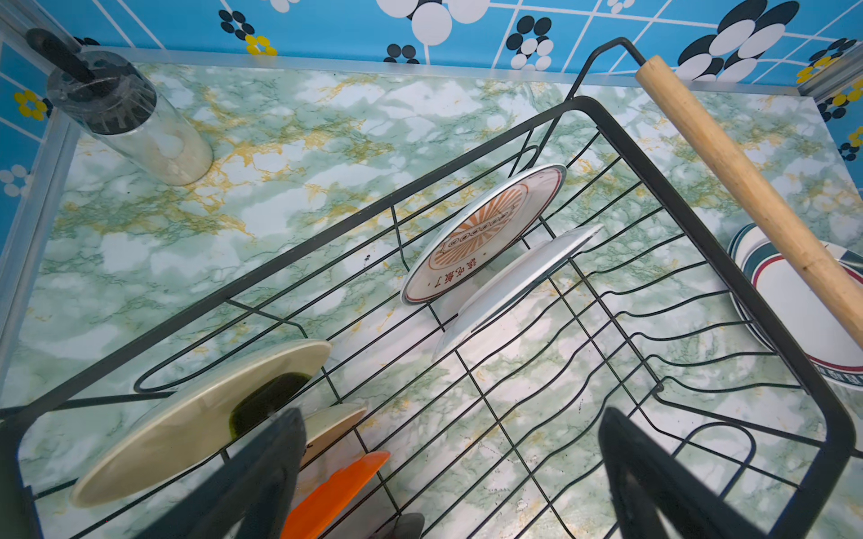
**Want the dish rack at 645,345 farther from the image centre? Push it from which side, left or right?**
Left

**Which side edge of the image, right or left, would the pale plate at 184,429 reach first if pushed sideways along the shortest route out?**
Left

